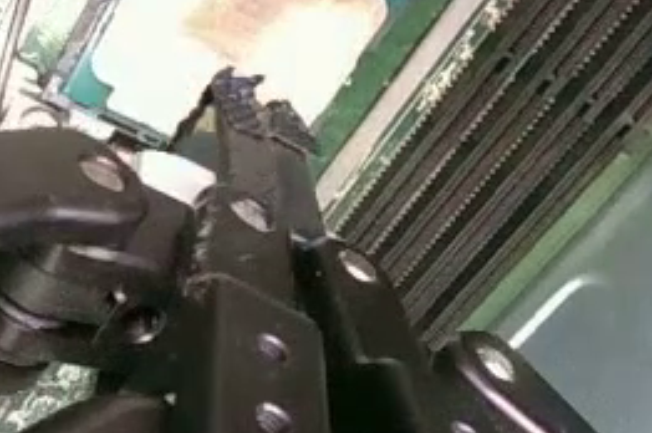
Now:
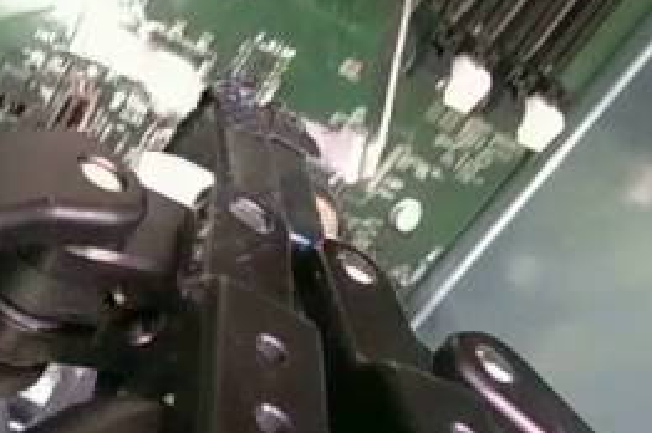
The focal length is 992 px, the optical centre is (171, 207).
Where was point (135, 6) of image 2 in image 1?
hidden
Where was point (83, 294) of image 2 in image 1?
moved
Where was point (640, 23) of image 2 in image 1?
[509, 311]
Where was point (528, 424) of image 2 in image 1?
on the gripper
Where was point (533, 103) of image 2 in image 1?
hidden
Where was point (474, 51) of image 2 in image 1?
hidden
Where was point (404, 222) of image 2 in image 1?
out of view
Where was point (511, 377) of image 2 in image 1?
on the gripper
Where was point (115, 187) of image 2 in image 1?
on the gripper
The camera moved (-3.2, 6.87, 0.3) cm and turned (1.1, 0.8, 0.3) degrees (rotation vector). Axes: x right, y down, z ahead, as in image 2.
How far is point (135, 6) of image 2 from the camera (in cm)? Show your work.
Same point in image 1: hidden, so can't triangulate
Depth by eye ~ 21.7 cm
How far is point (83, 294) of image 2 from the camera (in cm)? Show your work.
Same point in image 1: it moved, so can't triangulate
Depth by eye ~ 11.0 cm
